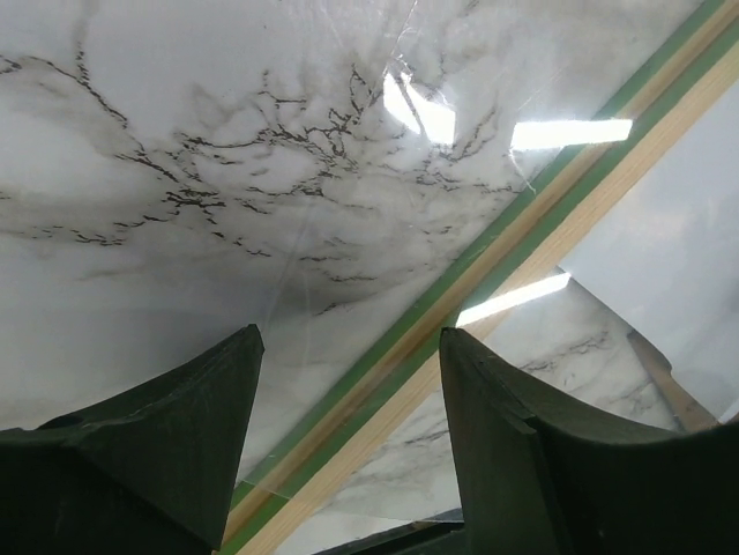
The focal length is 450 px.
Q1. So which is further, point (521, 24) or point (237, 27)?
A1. point (521, 24)

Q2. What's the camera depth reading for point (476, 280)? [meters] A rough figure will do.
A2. roughly 0.18 m

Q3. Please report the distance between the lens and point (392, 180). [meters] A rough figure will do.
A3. roughly 0.15 m

